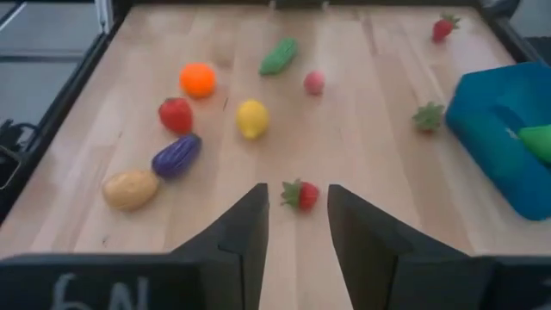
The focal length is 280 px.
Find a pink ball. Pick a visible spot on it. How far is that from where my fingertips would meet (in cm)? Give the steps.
Where the fingertips would meet: pixel (301, 201), depth ≈ 10.9 cm
Pink ball: pixel (314, 80), depth ≈ 41.3 cm
Forward = object depth - fingertip depth = 41.3 - 10.9 = 30.4 cm
Right of the fingertips ≈ 4.8 cm
Down from the fingertips ≈ -12.7 cm
Distance = sqrt(forward^2 + right^2 + down^2) = sqrt(30.4^2 + 4.8^2 + (-12.7)^2) = 33.3 cm
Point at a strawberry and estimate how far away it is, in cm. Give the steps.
Location: (301, 192)
Edges: (284, 189), (316, 200)
Span in the image = sqrt((316 - 284)^2 + (200 - 189)^2) = 34 px
Real span ≈ 3.7 cm
Depth = focal length * real span / span in the image = 280 * 3.7 / 34 = 30.5 cm
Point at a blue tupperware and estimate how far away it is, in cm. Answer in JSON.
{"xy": [500, 103], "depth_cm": 41.0}
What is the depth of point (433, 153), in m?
0.370
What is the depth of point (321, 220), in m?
0.318
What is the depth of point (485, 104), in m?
0.408
